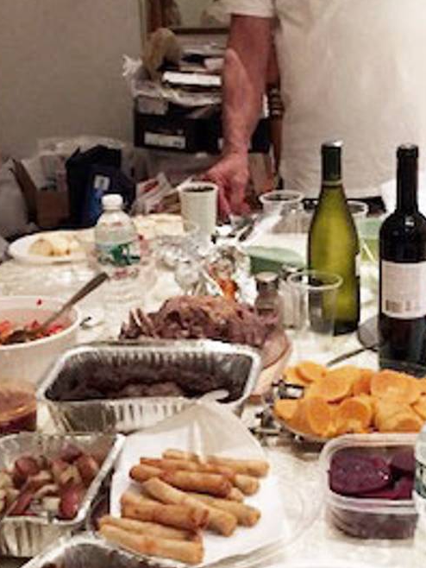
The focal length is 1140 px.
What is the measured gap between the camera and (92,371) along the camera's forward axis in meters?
1.54

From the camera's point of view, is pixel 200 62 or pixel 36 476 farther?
pixel 200 62

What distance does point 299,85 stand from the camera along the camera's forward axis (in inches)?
109

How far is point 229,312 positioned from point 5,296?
53cm

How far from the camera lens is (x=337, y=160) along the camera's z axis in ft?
5.87

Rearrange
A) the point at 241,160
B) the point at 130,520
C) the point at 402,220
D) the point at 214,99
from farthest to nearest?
the point at 214,99 > the point at 241,160 > the point at 402,220 > the point at 130,520

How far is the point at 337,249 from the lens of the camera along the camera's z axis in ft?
6.17

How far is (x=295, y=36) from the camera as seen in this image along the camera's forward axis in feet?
8.98

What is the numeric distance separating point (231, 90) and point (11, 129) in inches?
67.6

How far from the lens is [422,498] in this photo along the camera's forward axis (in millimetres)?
1117

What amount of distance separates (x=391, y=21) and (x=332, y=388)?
149 centimetres

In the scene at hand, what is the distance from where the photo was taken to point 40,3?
410cm

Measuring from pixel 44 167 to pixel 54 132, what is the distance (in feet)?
1.24

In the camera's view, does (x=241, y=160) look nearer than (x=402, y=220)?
No

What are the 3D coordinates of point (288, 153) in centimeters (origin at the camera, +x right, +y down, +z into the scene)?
(19, -32, 285)

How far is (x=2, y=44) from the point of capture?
4.17 meters

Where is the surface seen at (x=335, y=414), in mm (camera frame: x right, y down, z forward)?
(149, 159, 1369)

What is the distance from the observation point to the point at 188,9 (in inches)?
160

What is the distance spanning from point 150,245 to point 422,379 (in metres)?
0.90

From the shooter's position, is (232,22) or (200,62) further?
(200,62)

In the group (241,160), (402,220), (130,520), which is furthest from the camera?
(241,160)

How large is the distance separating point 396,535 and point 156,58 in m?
2.88

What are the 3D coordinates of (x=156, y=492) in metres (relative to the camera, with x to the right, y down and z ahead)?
(-0.06, 0.22, 1.22)
